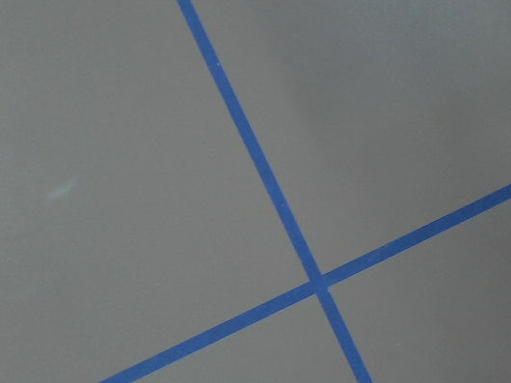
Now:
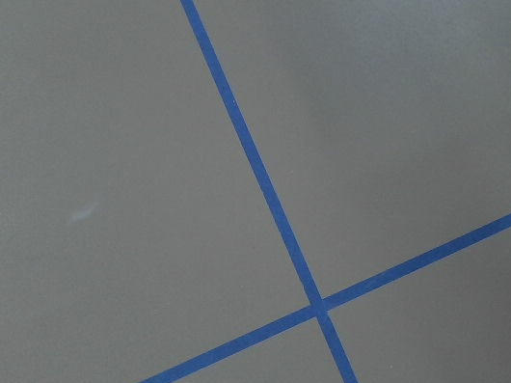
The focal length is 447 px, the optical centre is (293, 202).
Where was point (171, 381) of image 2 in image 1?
[164, 365]
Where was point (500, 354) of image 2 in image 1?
out of view
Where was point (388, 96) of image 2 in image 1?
[388, 54]
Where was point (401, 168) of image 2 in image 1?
[404, 132]
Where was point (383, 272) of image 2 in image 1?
[387, 244]
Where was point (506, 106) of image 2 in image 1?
out of view
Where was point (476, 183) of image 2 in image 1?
[486, 146]
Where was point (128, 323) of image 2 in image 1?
[117, 306]
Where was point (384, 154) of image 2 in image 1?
[385, 118]
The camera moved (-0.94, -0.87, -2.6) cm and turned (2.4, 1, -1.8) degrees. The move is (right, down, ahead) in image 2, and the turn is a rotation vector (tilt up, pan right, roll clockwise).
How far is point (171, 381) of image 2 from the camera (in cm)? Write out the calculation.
Same point in image 1: (164, 365)
Lens distortion: small
Without the rotation = (164, 365) rotated by (-2.4, -1, 1.8) degrees = (148, 383)
Shift in x = 148 - 171 = -23 px
Pixels from centre = 148 - 293 = -145 px
Depth = (focal length × move right - pixels from centre × move ahead) / shift = (447 × (-0.94) - (-145) × (-2.6)) / (-23) = (-420.18 - 377) / (-23) = -797.18 / (-23) = 34.7 cm
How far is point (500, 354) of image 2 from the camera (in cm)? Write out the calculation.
Same point in image 1: out of view, so can't triangulate
Estimated depth ≈ 36.6 cm
